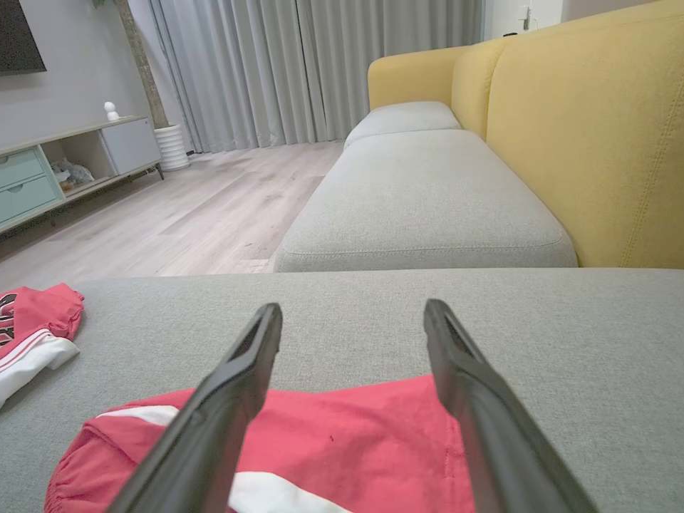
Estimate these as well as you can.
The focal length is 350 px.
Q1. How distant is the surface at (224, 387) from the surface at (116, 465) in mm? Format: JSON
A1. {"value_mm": 204}

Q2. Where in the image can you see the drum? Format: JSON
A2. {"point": null}

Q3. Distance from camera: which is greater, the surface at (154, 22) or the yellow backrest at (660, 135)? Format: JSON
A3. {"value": "surface at (154, 22)"}

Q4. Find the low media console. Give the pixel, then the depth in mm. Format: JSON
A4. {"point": [12, 179], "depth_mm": 1890}

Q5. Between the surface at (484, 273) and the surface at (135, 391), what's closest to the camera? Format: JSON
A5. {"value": "surface at (135, 391)"}

